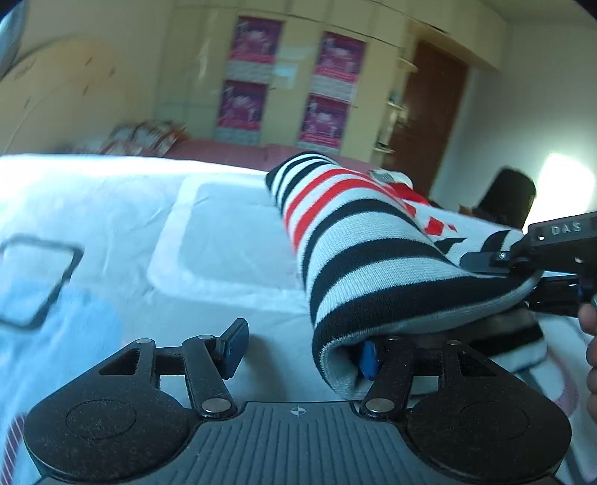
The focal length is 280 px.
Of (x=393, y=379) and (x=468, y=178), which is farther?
(x=468, y=178)

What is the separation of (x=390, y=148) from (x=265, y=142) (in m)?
1.452

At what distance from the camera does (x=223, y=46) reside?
177.8 cm

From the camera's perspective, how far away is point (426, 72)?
243.5 cm

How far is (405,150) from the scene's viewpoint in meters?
3.006

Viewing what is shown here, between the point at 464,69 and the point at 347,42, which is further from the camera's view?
the point at 464,69

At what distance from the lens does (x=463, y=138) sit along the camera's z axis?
277.2cm

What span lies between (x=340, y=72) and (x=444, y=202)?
2.076 meters

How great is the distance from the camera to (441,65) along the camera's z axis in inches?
93.44

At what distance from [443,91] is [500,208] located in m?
1.604

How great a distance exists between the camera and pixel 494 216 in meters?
2.197

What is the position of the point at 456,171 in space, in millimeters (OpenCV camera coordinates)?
(1941, -1103, 2946)

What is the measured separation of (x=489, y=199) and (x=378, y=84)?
1.545 meters

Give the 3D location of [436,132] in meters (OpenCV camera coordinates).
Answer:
(1.693, -1.590, 2.900)

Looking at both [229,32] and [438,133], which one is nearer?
[229,32]

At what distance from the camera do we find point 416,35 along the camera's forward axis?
2.119 meters

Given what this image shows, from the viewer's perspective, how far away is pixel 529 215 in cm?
195.7

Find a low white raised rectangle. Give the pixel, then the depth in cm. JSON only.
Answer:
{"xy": [223, 238], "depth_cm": 23.8}
